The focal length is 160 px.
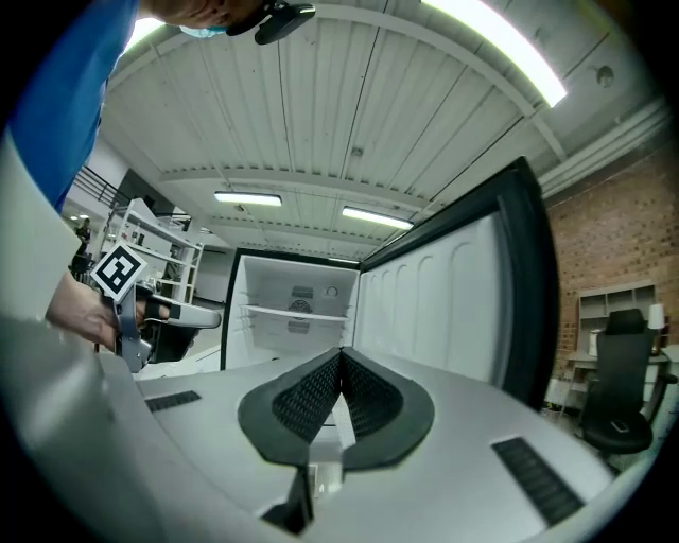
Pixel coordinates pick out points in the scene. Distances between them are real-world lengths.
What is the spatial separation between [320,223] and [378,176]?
192.1 centimetres

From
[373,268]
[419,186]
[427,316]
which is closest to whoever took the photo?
[427,316]

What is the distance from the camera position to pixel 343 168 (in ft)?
6.633

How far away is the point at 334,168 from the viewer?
6.679 feet

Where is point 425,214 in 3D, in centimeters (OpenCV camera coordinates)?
(159.6, -103.5, 278.4)

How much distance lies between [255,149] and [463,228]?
2.539 m

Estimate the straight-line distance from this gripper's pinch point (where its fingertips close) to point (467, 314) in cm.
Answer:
13.5

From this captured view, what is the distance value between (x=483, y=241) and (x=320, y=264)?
0.410m

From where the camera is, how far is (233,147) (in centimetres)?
162.3

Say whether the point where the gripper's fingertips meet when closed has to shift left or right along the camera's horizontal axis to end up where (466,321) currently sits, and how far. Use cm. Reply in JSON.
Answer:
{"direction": "right", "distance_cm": 13.1}

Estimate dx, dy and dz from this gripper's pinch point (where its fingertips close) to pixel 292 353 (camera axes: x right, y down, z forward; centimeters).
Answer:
(-19.8, 29.5, 49.4)

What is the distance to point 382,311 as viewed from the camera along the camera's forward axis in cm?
31.3

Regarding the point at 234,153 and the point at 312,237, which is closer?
the point at 234,153

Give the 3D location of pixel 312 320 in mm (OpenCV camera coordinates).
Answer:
(-123, 215, 643)

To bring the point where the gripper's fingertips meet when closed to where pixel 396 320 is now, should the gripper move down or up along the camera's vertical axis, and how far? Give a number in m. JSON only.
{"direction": "down", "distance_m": 0.035}

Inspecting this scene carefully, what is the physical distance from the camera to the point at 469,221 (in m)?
0.142

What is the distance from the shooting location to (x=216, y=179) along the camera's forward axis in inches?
77.31

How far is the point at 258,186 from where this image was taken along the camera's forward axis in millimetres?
2438

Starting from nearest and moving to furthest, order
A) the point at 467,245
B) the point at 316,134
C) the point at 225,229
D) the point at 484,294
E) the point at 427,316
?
the point at 484,294, the point at 467,245, the point at 427,316, the point at 316,134, the point at 225,229

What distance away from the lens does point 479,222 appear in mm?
132

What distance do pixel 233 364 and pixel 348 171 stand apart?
2.418 metres

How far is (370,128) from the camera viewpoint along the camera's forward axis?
139.3 centimetres

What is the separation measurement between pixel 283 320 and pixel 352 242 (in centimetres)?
377.6

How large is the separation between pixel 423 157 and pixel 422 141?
0.245 meters

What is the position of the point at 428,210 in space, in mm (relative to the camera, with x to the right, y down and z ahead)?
(1443, -984, 2434)

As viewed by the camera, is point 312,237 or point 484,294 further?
point 312,237

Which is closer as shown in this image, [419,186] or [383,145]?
[383,145]
